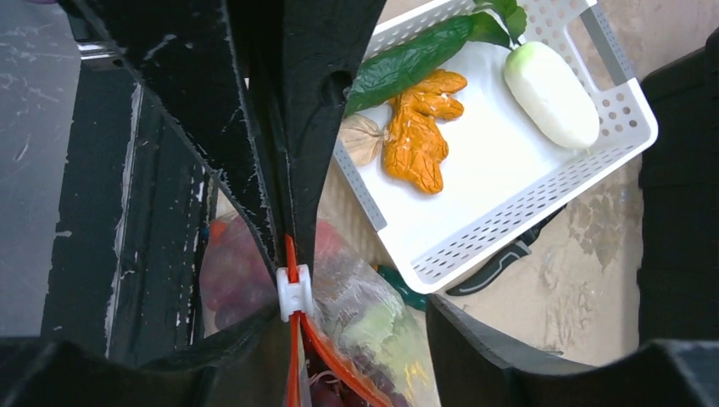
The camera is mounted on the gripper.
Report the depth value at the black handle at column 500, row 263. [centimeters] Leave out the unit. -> 38.9
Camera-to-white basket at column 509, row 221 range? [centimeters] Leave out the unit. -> 34.2
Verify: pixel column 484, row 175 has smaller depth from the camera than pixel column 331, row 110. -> nope
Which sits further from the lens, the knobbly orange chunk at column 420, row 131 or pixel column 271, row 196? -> knobbly orange chunk at column 420, row 131
